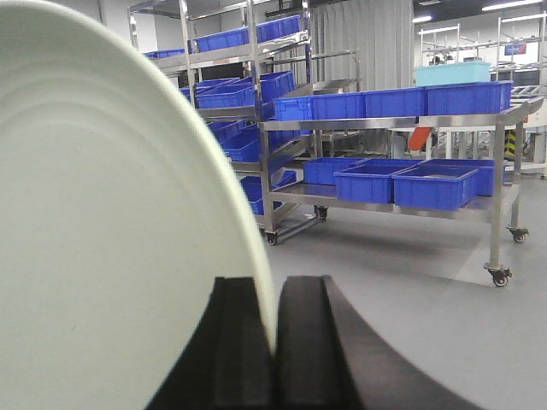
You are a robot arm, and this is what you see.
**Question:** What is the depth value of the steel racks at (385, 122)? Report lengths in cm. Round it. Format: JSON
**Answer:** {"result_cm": 235}

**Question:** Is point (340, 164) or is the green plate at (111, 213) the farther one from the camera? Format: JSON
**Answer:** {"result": "point (340, 164)"}

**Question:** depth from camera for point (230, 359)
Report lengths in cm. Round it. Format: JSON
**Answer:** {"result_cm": 8}

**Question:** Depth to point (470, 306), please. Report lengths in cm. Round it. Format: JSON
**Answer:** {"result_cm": 199}

